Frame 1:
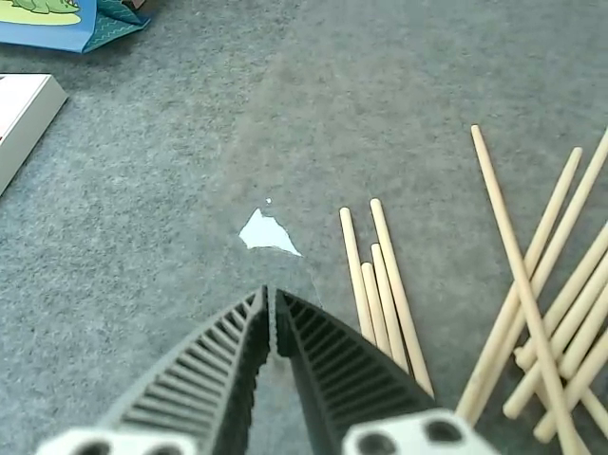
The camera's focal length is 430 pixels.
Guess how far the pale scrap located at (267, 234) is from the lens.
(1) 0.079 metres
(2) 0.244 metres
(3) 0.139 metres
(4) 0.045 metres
2
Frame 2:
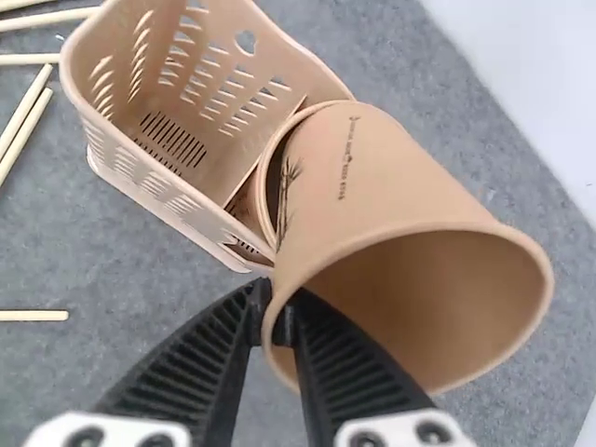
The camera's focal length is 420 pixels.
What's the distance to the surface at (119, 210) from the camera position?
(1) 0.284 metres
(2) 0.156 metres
1
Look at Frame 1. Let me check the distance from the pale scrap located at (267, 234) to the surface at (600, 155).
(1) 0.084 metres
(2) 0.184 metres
2
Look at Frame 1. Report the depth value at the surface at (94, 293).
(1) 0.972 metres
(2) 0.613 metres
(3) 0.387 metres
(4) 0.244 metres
4
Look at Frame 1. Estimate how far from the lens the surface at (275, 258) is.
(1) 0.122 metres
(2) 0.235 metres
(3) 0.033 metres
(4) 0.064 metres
2
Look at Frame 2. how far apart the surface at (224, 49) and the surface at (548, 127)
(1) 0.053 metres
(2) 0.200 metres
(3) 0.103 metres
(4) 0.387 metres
4
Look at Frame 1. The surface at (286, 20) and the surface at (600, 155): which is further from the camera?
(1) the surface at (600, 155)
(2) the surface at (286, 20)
2
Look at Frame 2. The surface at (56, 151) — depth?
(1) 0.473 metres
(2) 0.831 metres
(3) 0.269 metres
3
